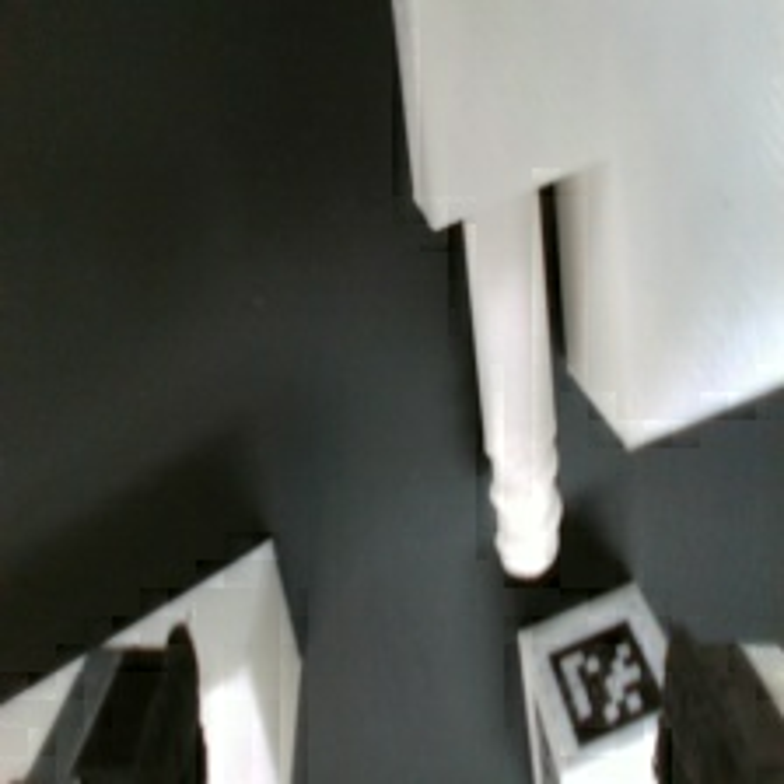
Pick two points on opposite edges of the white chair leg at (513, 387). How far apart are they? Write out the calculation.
Actual size: about 1.4 cm
Edge pixels: (481, 390), (551, 385)
Size in pixels = sqrt((551 - 481)^2 + (390 - 385)^2) = 70 px
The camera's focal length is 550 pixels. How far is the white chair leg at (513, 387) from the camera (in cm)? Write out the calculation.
Distance from the camera = focal length * actual size / size in pixels = 550 * 1.4 / 70 = 11.0 cm
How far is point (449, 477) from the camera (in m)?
0.134
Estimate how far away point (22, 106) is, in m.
0.114
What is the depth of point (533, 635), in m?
0.141
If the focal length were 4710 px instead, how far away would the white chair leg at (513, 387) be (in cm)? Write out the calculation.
Distance from the camera = focal length * actual size / size in pixels = 4710 * 1.4 / 70 = 94.2 cm
